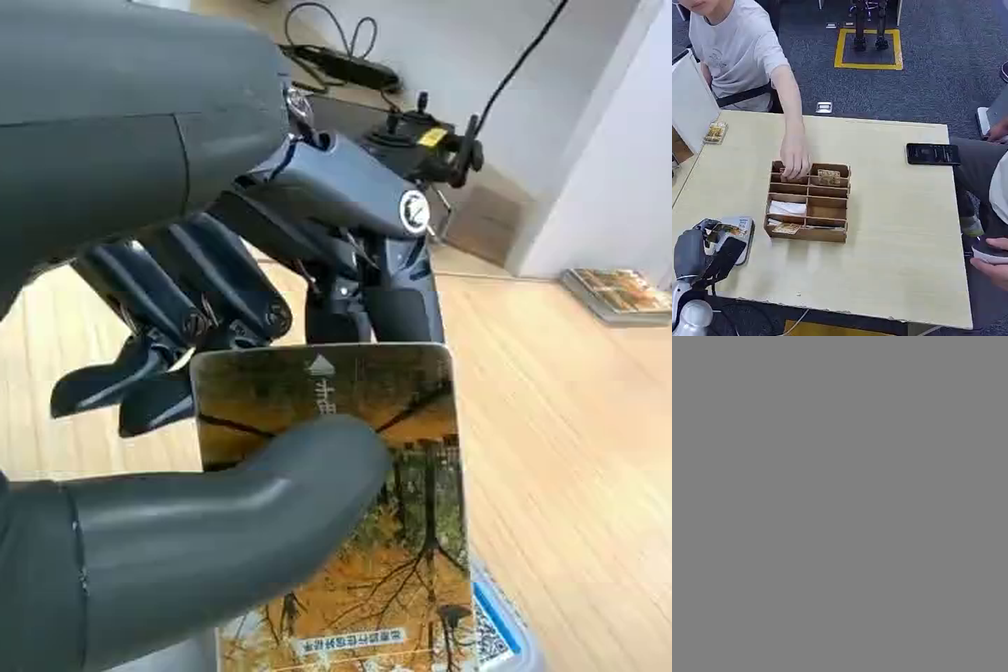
<question>How much further away from here is pixel (594,268) than pixel (469,367)? (Unit: mm) Tell me briefly.</question>
<answer>146 mm more distance.</answer>
<question>What's the distance to pixel (593,205) from the camera position? (Unit: mm) Tell me briefly.</question>
<answer>Depth: 442 mm.</answer>
<question>When you look at this picture and think about how far things are from the camera, which would you say is nearer, pixel (600,181) or pixel (483,552)? Tell me briefly.</question>
<answer>The closer one is pixel (483,552).</answer>
<question>What's the 3D distance pixel (584,178) to pixel (483,552)? (Unit: mm) Tell me briefly.</question>
<answer>Estimated: 298 mm.</answer>
<question>Estimate, in the real 3D scene, the distance from pixel (593,205) to pixel (594,268). (Unit: mm) Tell me briefly.</question>
<answer>Estimated: 63 mm.</answer>
<question>depth of pixel (584,178)
(Unit: mm) Tell me briefly.</question>
<answer>Maybe 423 mm.</answer>
